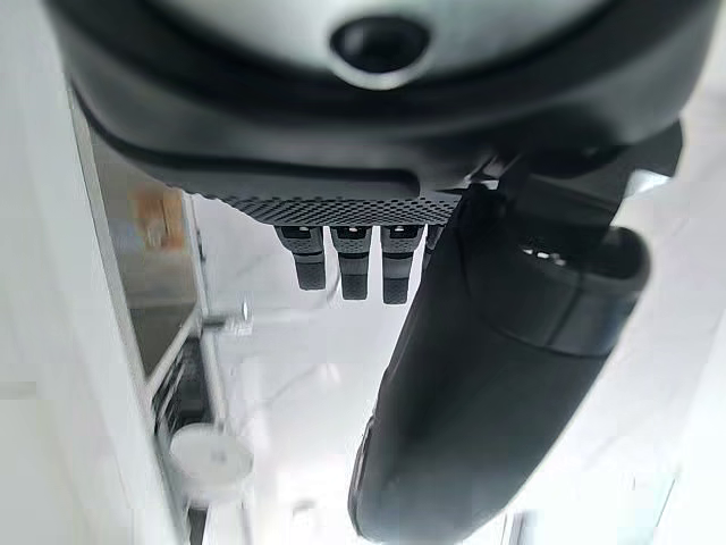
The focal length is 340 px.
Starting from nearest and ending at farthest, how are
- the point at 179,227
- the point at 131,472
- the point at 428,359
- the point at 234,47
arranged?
1. the point at 234,47
2. the point at 428,359
3. the point at 131,472
4. the point at 179,227

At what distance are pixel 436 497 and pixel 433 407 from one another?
0.080 ft

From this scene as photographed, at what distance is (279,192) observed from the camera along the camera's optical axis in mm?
69

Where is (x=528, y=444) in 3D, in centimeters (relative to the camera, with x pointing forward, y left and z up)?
(6.6, -2.9, -3.0)

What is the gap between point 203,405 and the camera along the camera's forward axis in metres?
0.707

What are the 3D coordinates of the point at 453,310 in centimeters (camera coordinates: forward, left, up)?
(6.2, -1.3, -0.4)

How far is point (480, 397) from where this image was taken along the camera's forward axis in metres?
0.063

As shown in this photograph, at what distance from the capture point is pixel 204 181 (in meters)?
0.063

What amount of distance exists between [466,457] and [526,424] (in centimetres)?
1.4

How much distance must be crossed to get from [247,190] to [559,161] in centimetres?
5.6

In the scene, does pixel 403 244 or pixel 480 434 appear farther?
pixel 403 244

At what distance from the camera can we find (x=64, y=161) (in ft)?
0.867

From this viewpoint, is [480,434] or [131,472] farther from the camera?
[131,472]

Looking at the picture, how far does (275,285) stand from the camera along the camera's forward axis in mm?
848

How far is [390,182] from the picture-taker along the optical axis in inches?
2.42

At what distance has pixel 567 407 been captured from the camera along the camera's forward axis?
2.47 inches

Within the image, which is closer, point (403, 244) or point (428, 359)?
point (428, 359)

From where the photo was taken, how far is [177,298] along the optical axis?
682mm

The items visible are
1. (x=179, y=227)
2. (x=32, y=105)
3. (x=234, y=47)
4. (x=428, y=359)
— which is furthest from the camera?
(x=179, y=227)

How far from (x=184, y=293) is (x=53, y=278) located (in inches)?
17.86

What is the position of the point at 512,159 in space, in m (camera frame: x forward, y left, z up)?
(0.056, -0.022, 0.021)

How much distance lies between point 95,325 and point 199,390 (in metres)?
0.459
